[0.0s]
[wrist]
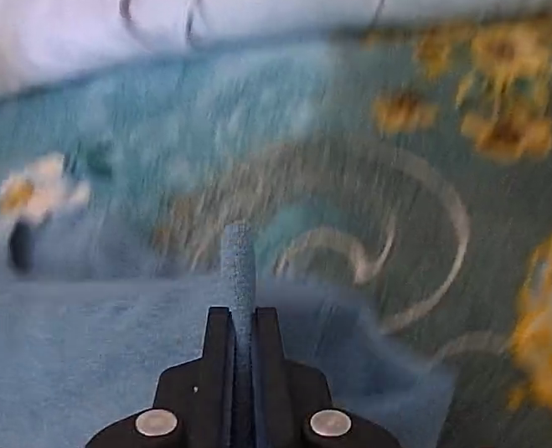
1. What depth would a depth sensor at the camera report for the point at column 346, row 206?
8.8in
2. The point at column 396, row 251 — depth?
8.0in
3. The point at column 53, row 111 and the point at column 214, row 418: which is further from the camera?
The point at column 53, row 111
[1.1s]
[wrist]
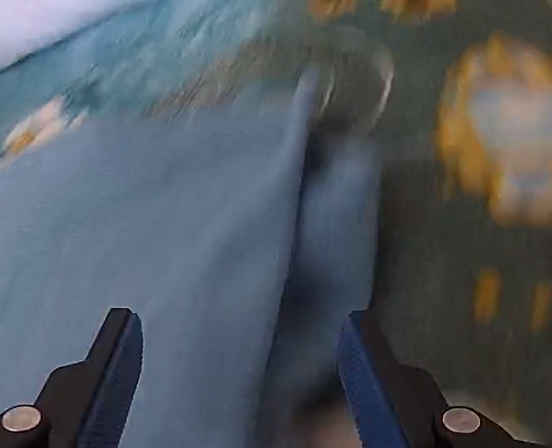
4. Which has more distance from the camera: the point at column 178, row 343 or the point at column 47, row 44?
The point at column 47, row 44
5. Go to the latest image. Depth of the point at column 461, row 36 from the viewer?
9.0in
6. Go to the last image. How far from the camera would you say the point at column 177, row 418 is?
6.9in
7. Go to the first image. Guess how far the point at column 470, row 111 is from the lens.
9.0in
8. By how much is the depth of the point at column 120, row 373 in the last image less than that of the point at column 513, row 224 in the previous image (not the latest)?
3.5in
